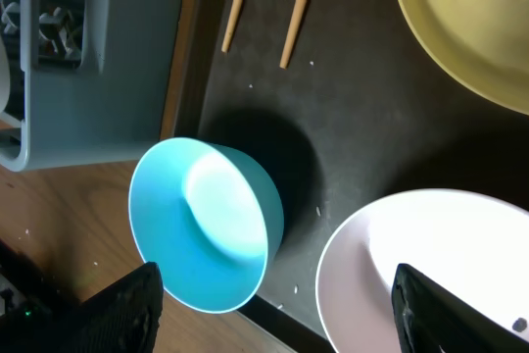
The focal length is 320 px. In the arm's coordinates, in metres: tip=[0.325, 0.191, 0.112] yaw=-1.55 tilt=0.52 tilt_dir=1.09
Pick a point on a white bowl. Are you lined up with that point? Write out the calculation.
White bowl: at (486, 249)
Going straight down, the gripper lands at: (340, 220)
Gap right in the picture: about 0.069 m
Gap up in the picture: about -0.017 m
Picture right, in the arm's axes = (cos(yaw), sin(yaw)) = (cos(-1.55), sin(-1.55)) = (0.021, -1.000)
Picture up, in the arm's axes = (-sin(yaw), cos(yaw)) = (1.000, 0.021)
Move = gap right * picture right + gap up * picture up = 0.069 * (0.021, -1.000) + (-0.017) * (1.000, 0.021) = (-0.016, -0.069) m
New position = tip + move = (0.325, 0.191) + (-0.016, -0.069) = (0.309, 0.122) m
Distance to move = sqrt((-0.016)^2 + (-0.069)^2) = 0.071 m
Lined up (within 0.02 m)? 0.071 >= 0.02, so no
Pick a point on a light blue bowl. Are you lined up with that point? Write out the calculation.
Light blue bowl: at (205, 207)
Going straight down, the gripper lands at: (340, 220)
Gap right in the picture: about -0.124 m
Gap up in the picture: about -0.022 m, after correcting for the viewing angle (in raw pixels, the point is above the landing spot)
Picture right, in the arm's axes = (cos(yaw), sin(yaw)) = (cos(-1.55), sin(-1.55)) = (0.021, -1.000)
Picture up, in the arm's axes = (-sin(yaw), cos(yaw)) = (1.000, 0.021)
Move = gap right * picture right + gap up * picture up = -0.124 * (0.021, -1.000) + (-0.022) * (1.000, 0.021) = (-0.025, 0.124) m
New position = tip + move = (0.325, 0.191) + (-0.025, 0.124) = (0.300, 0.315) m
Distance to move = sqrt((-0.025)^2 + 0.124^2) = 0.126 m
Lined up (within 0.02 m)? 0.126 >= 0.02, so no
